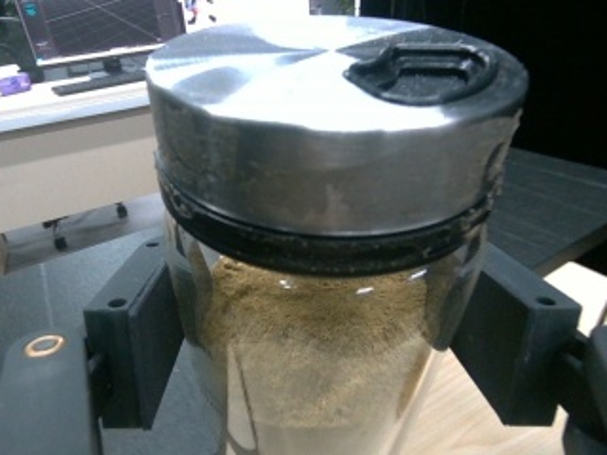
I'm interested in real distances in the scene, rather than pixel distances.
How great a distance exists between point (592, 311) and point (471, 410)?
202mm

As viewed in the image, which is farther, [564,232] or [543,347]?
[564,232]

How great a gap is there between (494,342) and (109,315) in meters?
0.068

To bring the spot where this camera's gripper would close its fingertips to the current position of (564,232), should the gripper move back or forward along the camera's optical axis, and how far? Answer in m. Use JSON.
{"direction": "forward", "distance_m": 0.145}

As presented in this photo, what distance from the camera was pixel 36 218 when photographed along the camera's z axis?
55.99 inches

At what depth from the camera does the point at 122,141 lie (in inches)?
56.85

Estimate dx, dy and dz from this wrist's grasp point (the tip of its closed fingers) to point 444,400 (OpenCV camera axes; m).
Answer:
(0.119, 0.143, 0.249)

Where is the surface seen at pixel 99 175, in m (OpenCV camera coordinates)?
(-0.744, -0.190, 1.455)

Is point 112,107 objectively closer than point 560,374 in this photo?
No

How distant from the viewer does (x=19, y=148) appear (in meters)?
1.310

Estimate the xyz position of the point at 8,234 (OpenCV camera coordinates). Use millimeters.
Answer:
(-1539, 35, 2045)

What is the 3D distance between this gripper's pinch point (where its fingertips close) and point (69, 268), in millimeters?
217

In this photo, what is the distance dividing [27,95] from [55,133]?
253 millimetres

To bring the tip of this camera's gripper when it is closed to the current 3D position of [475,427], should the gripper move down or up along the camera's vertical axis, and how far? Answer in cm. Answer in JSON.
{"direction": "down", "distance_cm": 15.4}

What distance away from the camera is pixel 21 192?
1365 mm

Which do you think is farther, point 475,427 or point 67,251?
point 67,251

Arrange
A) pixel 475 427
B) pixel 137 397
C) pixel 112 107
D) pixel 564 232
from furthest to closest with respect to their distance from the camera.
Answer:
1. pixel 112 107
2. pixel 475 427
3. pixel 564 232
4. pixel 137 397

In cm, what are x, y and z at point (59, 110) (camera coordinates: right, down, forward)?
(-80.3, -38.5, 130.3)

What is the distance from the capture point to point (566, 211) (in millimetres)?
280

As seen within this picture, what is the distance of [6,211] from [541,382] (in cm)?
168.8

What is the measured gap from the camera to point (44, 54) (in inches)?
57.15

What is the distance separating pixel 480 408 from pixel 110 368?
364 mm

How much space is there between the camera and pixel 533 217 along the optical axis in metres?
0.280

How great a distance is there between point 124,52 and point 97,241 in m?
0.902

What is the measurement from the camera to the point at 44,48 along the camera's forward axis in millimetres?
1444

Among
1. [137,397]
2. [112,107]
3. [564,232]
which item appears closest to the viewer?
[137,397]

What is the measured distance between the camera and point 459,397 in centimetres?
36.6
